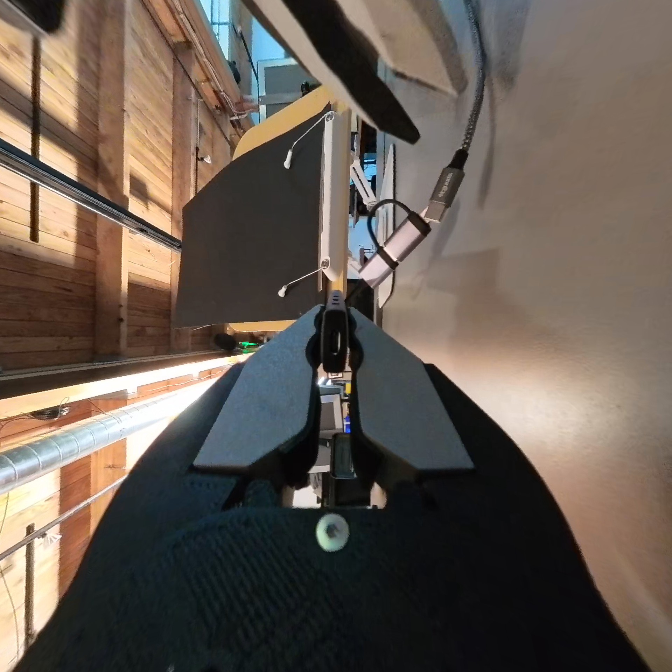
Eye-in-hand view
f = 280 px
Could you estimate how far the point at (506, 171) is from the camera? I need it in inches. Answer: Estimated at 4.5in.
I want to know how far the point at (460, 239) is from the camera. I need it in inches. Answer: That's 6.4in.
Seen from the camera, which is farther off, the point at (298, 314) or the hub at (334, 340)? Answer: The point at (298, 314) is the more distant one.
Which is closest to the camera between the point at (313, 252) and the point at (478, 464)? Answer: The point at (478, 464), it seems.
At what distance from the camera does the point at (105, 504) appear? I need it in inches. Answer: That's 114.4in.
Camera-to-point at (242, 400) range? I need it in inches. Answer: Maybe 3.2in.
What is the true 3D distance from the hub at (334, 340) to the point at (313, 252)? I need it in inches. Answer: My estimate is 11.8in.
